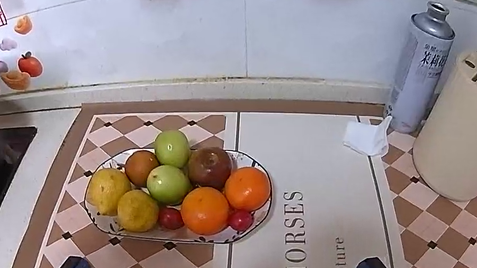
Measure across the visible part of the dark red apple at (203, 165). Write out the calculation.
Physical span ≈ 6.2 cm
Edge pixels: (187, 163), (232, 170)
Apparent span = √((232 - 187)² + (170 - 163)²) = 46 px
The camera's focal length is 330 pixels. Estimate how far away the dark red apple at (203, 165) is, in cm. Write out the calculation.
Distance from the camera = focal length × physical span / apparent span = 330 × 6.2 / 46 = 44.5 cm
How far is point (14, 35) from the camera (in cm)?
50.9
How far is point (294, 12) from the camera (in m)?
0.474
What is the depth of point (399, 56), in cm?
51.0
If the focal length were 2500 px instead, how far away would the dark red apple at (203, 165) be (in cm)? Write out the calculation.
Distance from the camera = focal length × physical span / apparent span = 2500 × 6.2 / 46 = 337.0 cm
